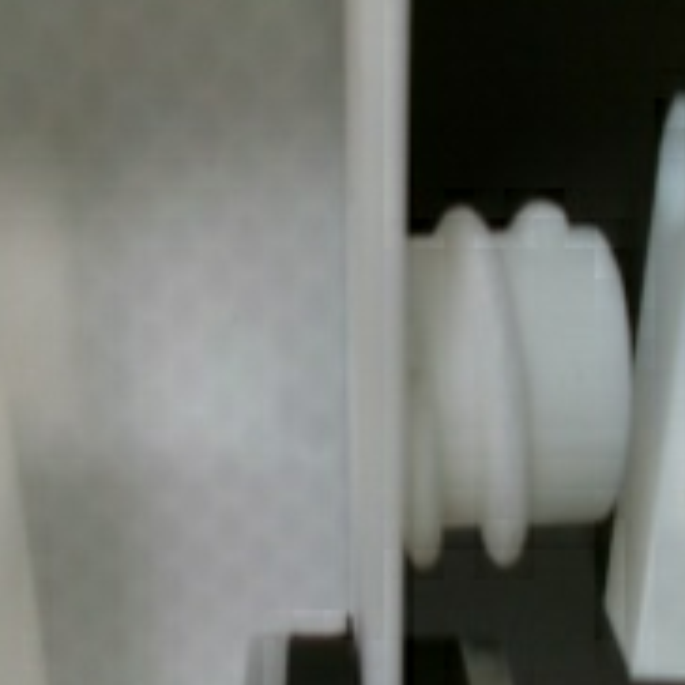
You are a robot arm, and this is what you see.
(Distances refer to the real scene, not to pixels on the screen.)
Any idea how far pixel (622, 69) is from pixel (517, 611)? 0.056 m
Any idea how far pixel (671, 427) is from pixel (543, 80)? 0.035 m
Any idea how far pixel (464, 103) is from pixel (483, 58)? 0.005 m
Estimate the distance between the camera and pixel (671, 427). 0.090 m
If I'm looking through this camera, how far away is pixel (483, 58)? 0.092 m
What is the distance between the camera and pixel (622, 69)? 0.092 m
I'd like the distance from the camera to pixel (464, 103). 0.093 m
